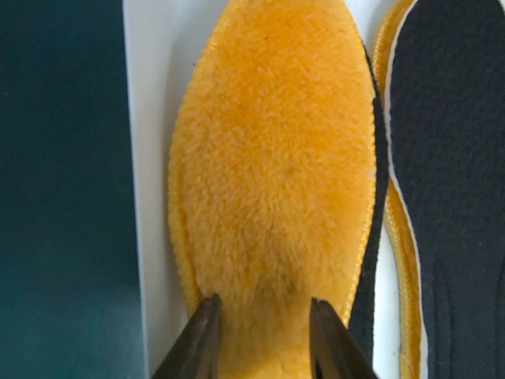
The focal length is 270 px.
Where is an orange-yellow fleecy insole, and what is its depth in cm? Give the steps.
Position in the image: (273, 164)
Opposite edges: (168, 189), (374, 189)
Size in the image = 374 - 168 = 206 px
True size ~ 7.6 cm
Distance from the camera = focal length * true size / size in the image = 270 * 7.6 / 206 = 10.0 cm
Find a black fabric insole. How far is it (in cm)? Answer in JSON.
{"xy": [461, 116], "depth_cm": 12.0}
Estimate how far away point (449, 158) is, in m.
0.120
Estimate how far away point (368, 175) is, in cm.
10.2
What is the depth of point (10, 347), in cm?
10.7
